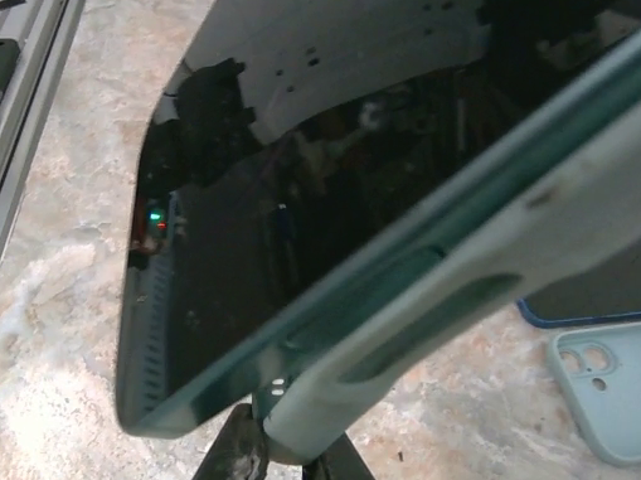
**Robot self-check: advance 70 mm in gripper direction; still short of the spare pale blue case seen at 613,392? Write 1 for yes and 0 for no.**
1

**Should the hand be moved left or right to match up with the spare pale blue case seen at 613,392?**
right

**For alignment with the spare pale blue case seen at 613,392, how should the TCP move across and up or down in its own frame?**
193 mm right, 124 mm down

